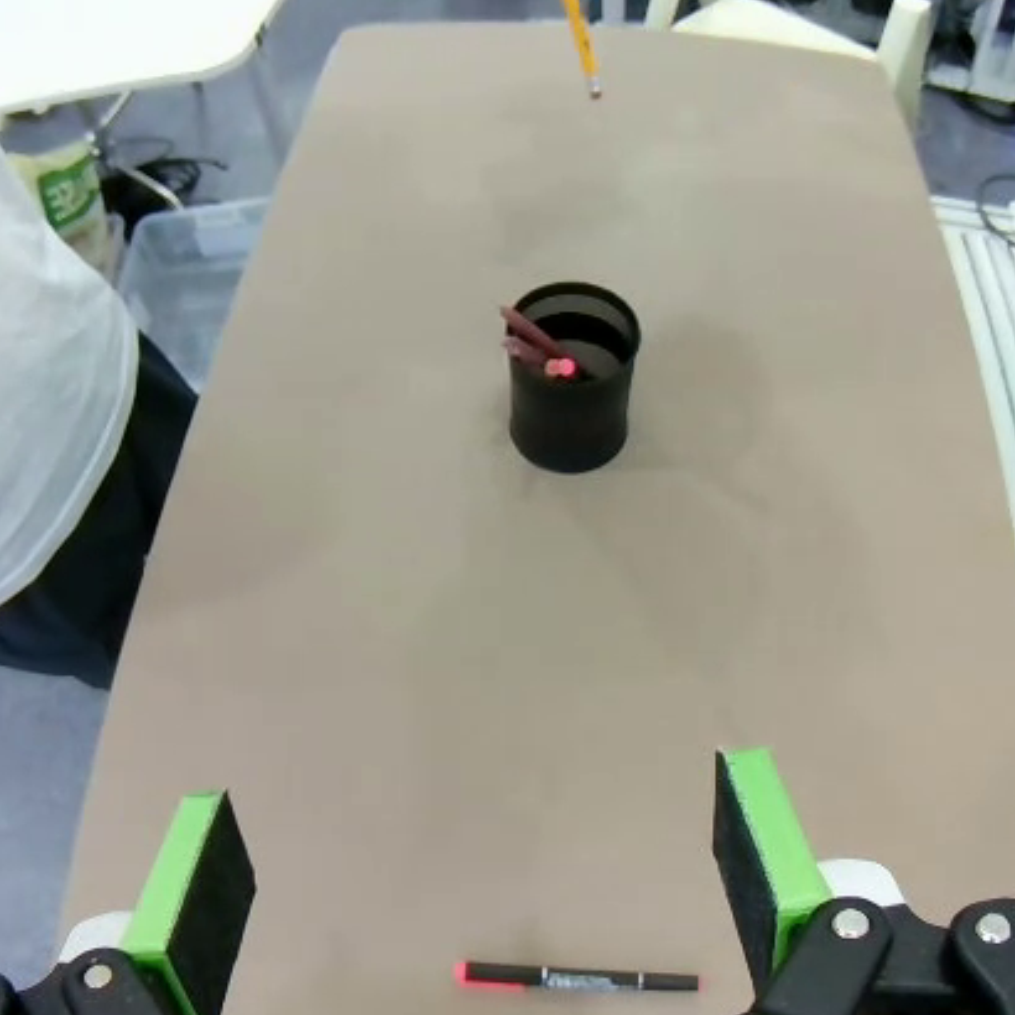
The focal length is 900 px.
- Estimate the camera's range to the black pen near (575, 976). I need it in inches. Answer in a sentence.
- The black pen near (575, 976) appears at a camera distance of 17.4 inches.
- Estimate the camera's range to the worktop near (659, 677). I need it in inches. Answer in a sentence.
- The worktop near (659, 677) appears at a camera distance of 20.9 inches.
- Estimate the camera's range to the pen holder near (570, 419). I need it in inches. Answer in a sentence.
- The pen holder near (570, 419) appears at a camera distance of 21.5 inches.
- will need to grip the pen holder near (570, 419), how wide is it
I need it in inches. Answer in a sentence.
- In reality, the pen holder near (570, 419) is 2.9 inches wide.
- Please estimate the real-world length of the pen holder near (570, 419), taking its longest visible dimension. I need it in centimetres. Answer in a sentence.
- Judging from the image, the pen holder near (570, 419) is about 12.5 centimetres long.
